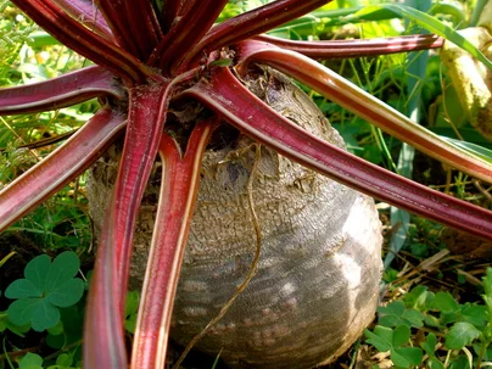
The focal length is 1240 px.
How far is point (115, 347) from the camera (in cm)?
34.0
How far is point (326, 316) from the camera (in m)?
0.446
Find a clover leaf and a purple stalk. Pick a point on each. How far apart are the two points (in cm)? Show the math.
Clover leaf: at (45, 291), depth ≈ 44.1 cm
Purple stalk: at (110, 329), depth ≈ 34.6 cm
Difference across the image ≈ 3.5 cm
Depth difference = 44.1 − 34.6 = 9.5 cm
Straight-line distance = √(difference across the image² + depth difference²) = √(3.5² + 9.5²) = 10.1 cm
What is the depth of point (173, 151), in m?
0.420
